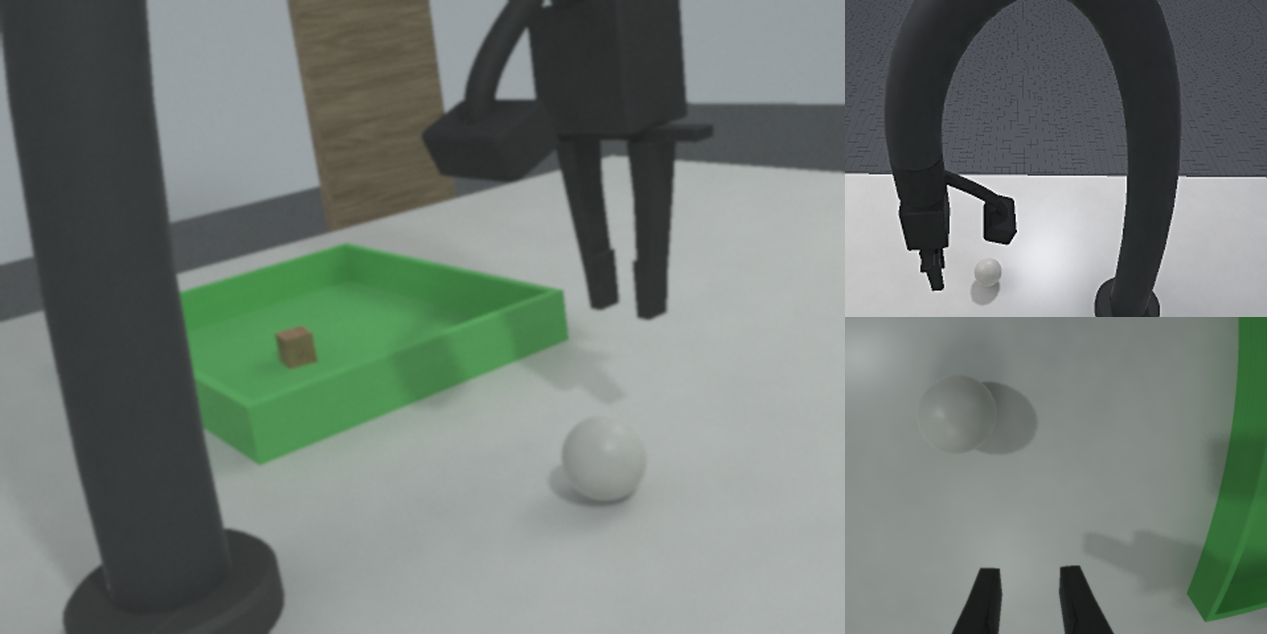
camera proximity the spot at pixel 920,420 vs the spot at pixel 1010,517	The spot at pixel 920,420.
the spot at pixel 1131,590 camera range	20.3 centimeters.
viewer distance to the spot at pixel 957,430	11.7 centimeters.
the spot at pixel 957,409 distance to camera	11.4 centimeters.
measured depth of the spot at pixel 845,495	15.7 centimeters.
Euclidean the spot at pixel 845,495–the spot at pixel 920,420	9.9 centimeters.
